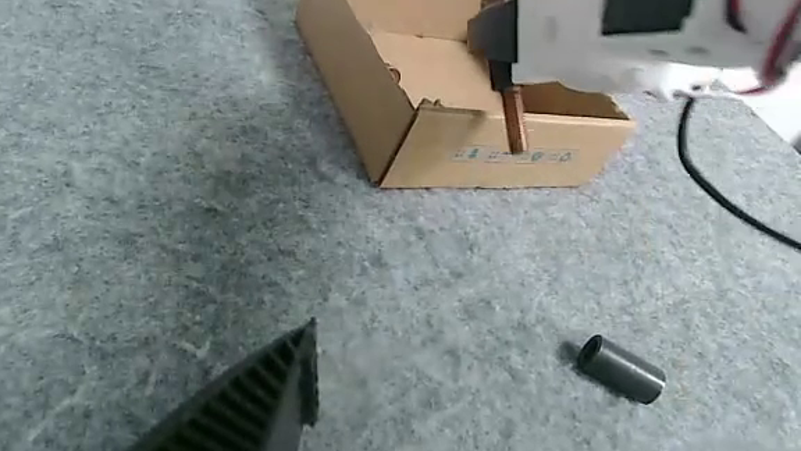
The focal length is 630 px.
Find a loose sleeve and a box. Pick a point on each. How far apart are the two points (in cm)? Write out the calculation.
Loose sleeve: pixel (620, 370), depth ≈ 27.8 cm
Box: pixel (356, 61), depth ≈ 33.1 cm
Difference in the image plane ≈ 19.1 cm
Depth difference = 33.1 − 27.8 = 5.3 cm
Straight-line distance = √(difference in the image plane² + depth difference²) = √(19.1² + 5.3²) = 19.8 cm
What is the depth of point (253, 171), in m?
0.298
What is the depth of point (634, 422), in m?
0.276
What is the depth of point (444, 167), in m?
0.324
